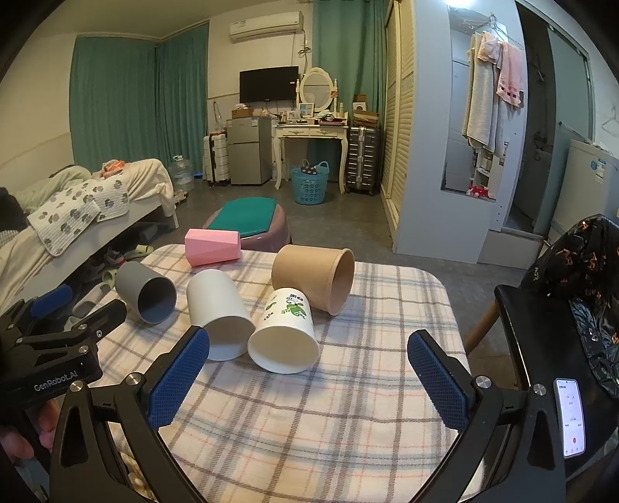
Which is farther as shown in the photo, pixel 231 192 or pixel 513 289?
pixel 231 192

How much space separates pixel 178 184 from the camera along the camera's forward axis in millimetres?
2450

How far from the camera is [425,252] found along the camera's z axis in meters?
1.372

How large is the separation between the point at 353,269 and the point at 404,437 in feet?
0.742

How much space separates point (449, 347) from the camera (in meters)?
0.254

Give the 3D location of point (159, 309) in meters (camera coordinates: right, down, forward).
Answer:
(-0.226, 0.075, 0.305)

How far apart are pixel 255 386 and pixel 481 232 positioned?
1517 millimetres

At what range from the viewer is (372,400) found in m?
0.207

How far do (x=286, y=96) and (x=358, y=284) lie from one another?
8.945 feet

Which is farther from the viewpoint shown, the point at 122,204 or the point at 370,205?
the point at 370,205

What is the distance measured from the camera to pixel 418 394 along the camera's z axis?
20.6cm

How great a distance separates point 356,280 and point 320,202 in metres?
1.831

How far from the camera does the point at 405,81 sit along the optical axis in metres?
1.299

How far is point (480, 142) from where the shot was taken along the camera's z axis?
0.870 m

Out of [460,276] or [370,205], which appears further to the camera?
[370,205]

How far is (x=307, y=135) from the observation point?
2149mm

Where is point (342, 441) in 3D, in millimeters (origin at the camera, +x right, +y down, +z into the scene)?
(30, 167, 171)
